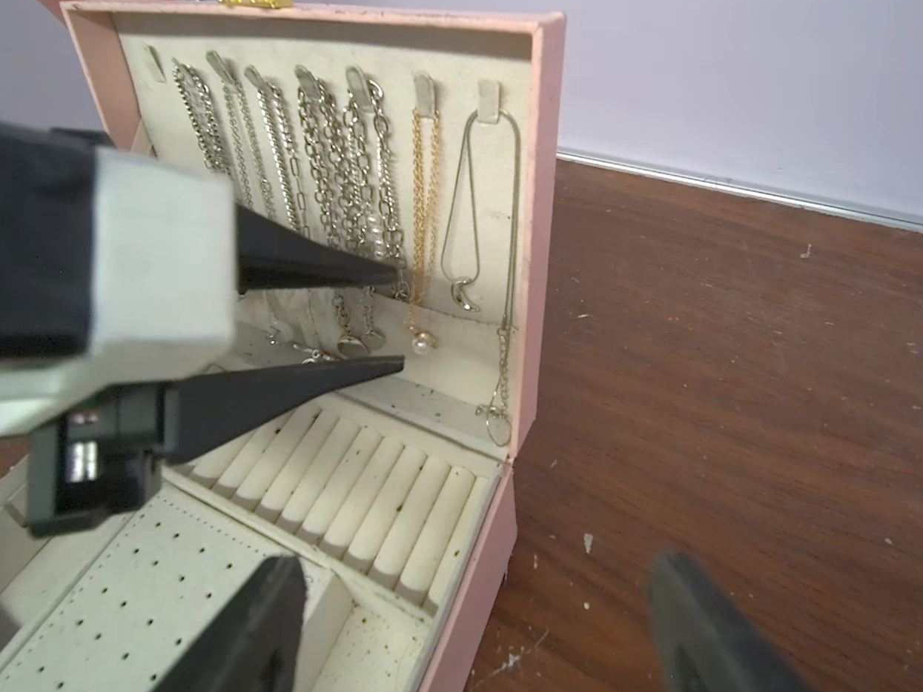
**How big is the sideways gap from the hand to the jewelry box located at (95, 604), and which way?**
Compared with the fingertips, the jewelry box sits off to the side by 15.8 centimeters left.

**Need the vertical delta between the gripper's pointing axis and the jewelry box in gripper coordinates.**
The vertical component of the jewelry box's offset from the gripper axis, in the wrist image, is 12.4 centimeters down.

**By how much should the gripper move forward to bring its tips level with the jewelry box?**
Ignoring sideways offset, the jewelry box is ahead of the fingertips along the tool axis by 7.1 centimeters.

